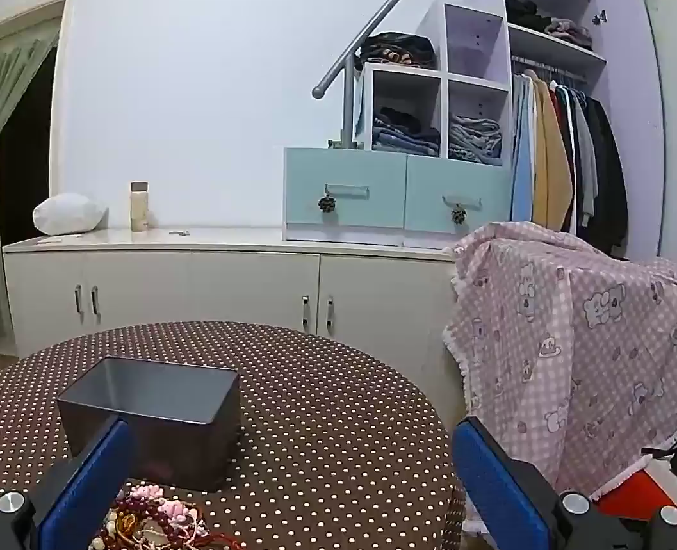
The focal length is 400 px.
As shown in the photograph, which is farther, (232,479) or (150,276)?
(150,276)

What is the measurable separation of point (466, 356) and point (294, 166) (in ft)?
2.504

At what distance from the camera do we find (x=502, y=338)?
0.956 m

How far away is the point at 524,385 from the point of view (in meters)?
0.810

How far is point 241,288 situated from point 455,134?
0.847 meters

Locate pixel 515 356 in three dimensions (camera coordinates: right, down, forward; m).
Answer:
(0.432, 0.187, 0.877)

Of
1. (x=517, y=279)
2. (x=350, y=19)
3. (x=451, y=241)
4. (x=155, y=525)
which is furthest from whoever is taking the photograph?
(x=350, y=19)

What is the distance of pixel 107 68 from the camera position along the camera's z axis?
1.363 meters

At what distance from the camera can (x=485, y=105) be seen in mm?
1305

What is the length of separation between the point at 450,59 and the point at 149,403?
149.3 centimetres

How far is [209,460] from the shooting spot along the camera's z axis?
25.5 centimetres

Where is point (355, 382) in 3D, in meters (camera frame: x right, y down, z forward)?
(0.022, 0.130, 0.468)

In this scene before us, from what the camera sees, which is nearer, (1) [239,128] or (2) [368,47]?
(2) [368,47]

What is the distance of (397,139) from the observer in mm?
1174

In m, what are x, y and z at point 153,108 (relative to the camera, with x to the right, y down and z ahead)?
(-0.745, -0.716, 1.419)

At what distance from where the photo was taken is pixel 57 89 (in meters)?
1.358

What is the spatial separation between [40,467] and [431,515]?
0.332 meters

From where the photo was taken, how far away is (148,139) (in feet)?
4.740

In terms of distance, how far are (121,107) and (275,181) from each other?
30.30 inches

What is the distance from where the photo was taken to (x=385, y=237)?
1.228m

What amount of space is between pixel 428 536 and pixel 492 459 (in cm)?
21.0

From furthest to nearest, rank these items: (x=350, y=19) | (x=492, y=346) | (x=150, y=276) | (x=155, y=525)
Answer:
1. (x=350, y=19)
2. (x=150, y=276)
3. (x=492, y=346)
4. (x=155, y=525)

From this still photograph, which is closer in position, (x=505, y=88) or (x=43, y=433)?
(x=43, y=433)
